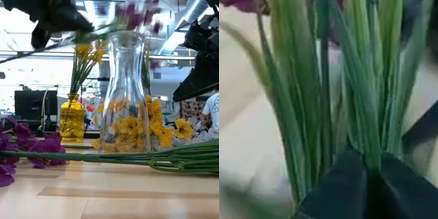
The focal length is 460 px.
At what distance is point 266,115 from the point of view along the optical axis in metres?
0.43

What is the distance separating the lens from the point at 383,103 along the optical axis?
4.57 inches

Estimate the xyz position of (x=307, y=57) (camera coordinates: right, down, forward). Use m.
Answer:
(-0.006, -0.014, 0.121)

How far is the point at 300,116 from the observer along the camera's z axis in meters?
0.12

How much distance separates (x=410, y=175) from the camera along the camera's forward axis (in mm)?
91

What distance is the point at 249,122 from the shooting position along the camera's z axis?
0.42 metres

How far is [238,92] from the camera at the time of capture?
446mm

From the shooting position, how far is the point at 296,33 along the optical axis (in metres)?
0.12

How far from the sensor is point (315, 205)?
0.08 metres

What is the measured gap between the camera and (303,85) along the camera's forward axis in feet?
0.40
